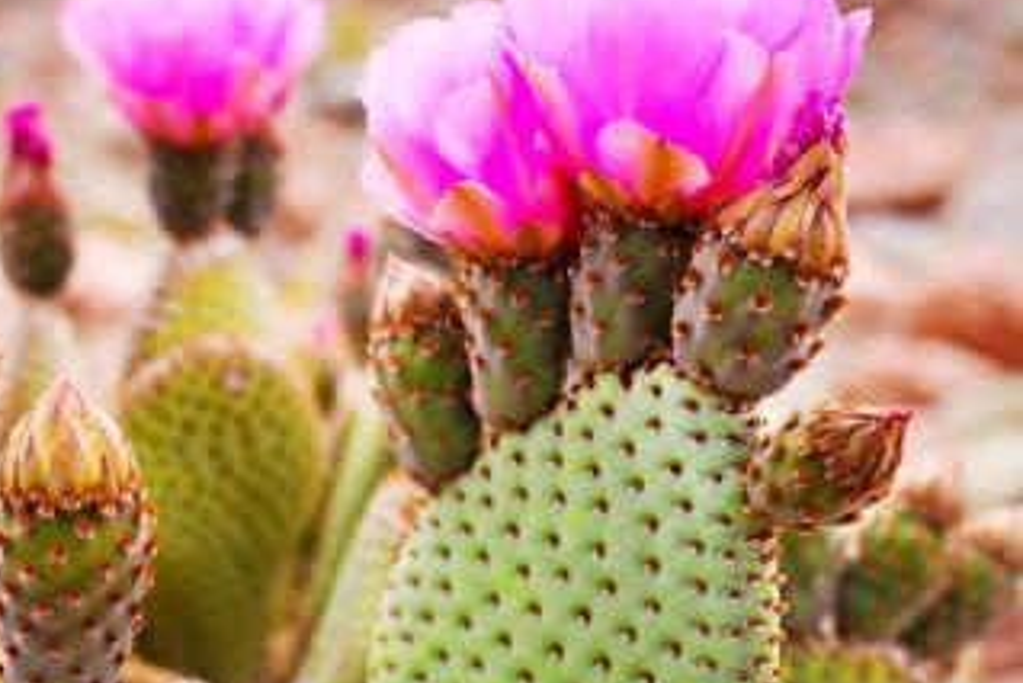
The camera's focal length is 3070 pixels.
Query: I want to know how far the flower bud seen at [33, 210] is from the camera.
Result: It's roughly 31.1 inches from the lens.
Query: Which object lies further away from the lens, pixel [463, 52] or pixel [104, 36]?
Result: The farther one is pixel [104, 36].
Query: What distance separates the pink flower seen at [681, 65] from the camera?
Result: It's 22.7 inches away.
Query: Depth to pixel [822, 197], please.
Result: It's 22.5 inches away.
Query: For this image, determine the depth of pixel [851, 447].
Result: Close to 22.7 inches.
